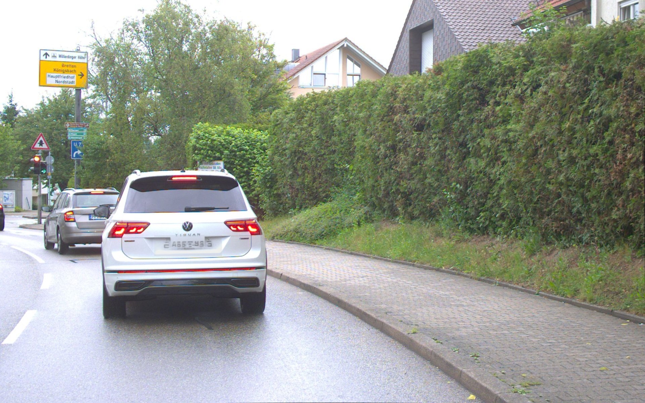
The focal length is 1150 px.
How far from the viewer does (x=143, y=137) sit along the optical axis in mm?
46298

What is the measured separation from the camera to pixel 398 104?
22.0 m

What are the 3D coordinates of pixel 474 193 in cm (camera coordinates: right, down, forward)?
(241, -6, 1802)

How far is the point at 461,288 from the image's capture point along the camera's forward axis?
14717 mm

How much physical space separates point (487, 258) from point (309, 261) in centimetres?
433

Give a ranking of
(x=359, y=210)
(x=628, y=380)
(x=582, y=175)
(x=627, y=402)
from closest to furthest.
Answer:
(x=627, y=402)
(x=628, y=380)
(x=582, y=175)
(x=359, y=210)

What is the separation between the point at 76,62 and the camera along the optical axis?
46.2 meters

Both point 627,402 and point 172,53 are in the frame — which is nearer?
point 627,402

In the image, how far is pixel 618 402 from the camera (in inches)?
292

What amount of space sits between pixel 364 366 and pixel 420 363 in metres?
0.47

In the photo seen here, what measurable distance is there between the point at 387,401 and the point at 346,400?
1.00 feet

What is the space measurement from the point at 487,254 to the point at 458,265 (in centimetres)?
70

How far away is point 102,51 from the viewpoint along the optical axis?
1708 inches

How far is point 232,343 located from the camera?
36.1ft

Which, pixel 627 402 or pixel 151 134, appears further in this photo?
pixel 151 134

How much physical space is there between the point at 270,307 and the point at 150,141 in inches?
1280

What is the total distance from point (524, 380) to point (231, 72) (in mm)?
36089

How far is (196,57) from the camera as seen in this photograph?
4555 cm

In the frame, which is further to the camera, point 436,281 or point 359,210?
point 359,210

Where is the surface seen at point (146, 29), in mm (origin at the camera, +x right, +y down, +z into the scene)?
(-6572, -6309, 43513)

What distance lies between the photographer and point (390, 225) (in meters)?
22.6

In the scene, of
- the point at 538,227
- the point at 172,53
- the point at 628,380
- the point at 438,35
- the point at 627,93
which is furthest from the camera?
the point at 438,35

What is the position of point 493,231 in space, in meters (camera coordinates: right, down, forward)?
(2.70, 0.53, 17.91)
